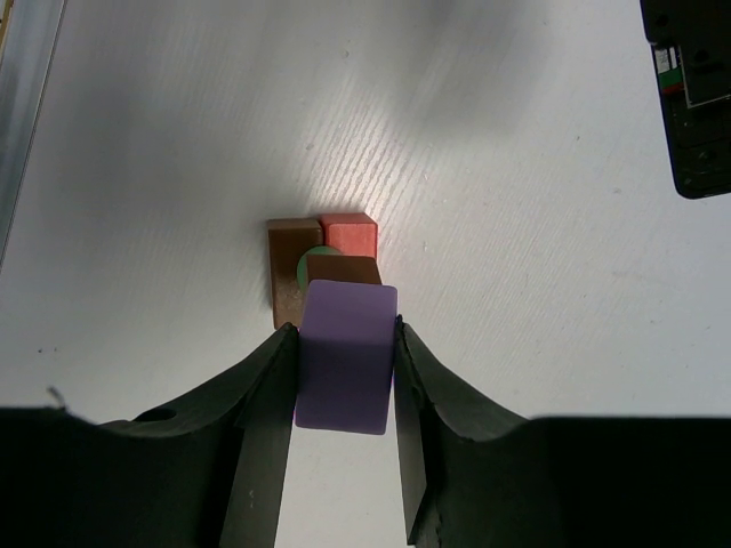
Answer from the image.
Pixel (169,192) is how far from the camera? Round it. 0.25 m.
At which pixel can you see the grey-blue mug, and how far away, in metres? I'd need a view that shows the grey-blue mug, and this one doesn't.
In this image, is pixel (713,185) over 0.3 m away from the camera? No.
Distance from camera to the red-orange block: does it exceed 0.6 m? No.
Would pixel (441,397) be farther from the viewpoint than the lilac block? No.
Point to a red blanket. I can't spot any red blanket.
